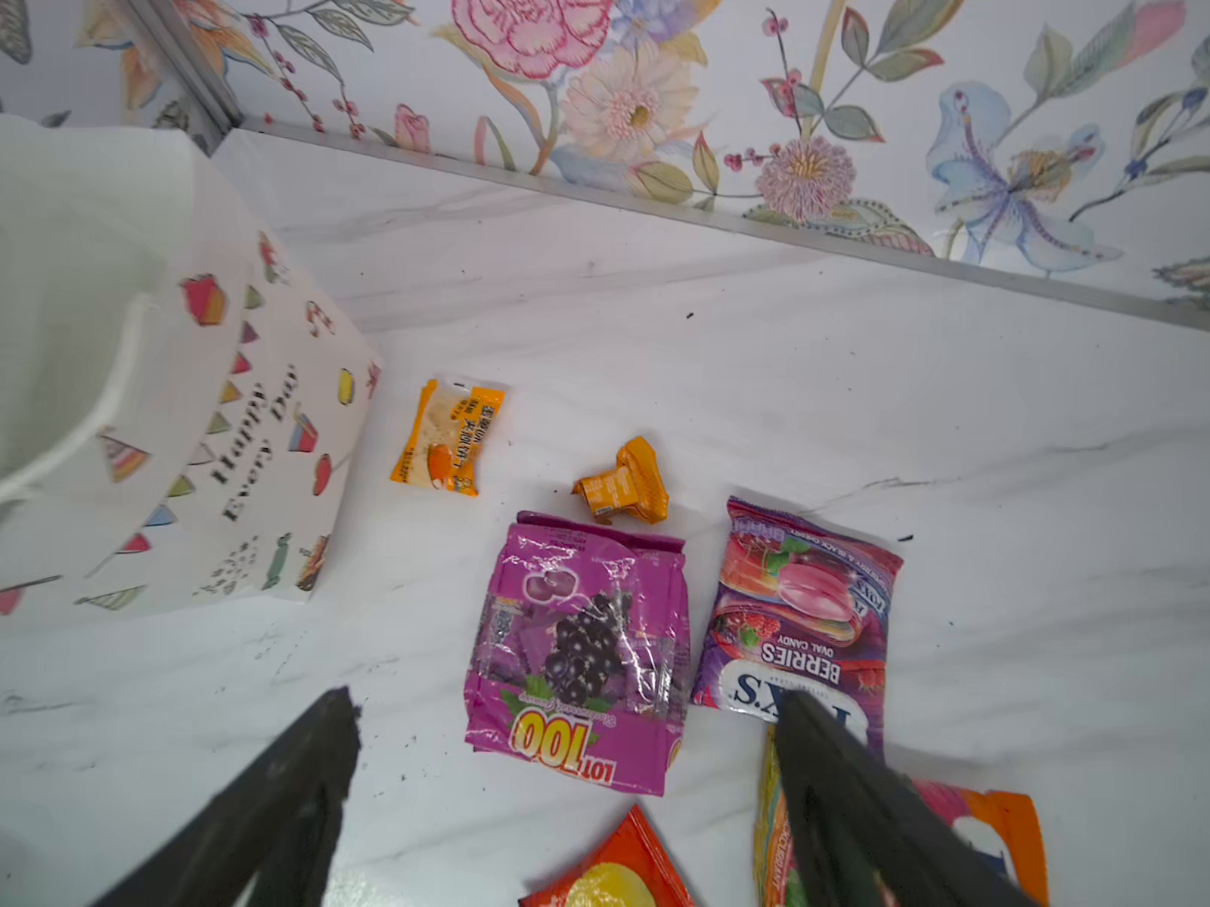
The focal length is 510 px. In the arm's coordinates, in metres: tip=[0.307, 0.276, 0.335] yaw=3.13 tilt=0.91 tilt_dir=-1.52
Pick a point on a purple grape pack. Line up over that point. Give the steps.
Purple grape pack: pixel (581, 647)
Spot straight below the gripper: (587, 693)
Offset right in the picture ≈ -0.003 m
Offset up in the picture ≈ 0.027 m
Picture right, in the arm's axes = (cos(yaw), sin(yaw)) = (cos(3.13), sin(3.13)) = (-1.000, 0.012)
Picture up, in the arm's axes = (-sin(yaw), cos(yaw)) = (-0.012, -1.000)
Move = offset right × picture right + offset up × picture up = -0.003 × (-1.000, 0.012) + 0.027 × (-0.012, -1.000) = (0.003, -0.027) m
Target = tip + move = (0.307, 0.276) + (0.003, -0.027) = (0.310, 0.249) m
Length of the move = √(0.003² + (-0.027)²) = 0.027 m
Lined up before the move (within 0.02 m)? 0.027 ≥ 0.02, so no
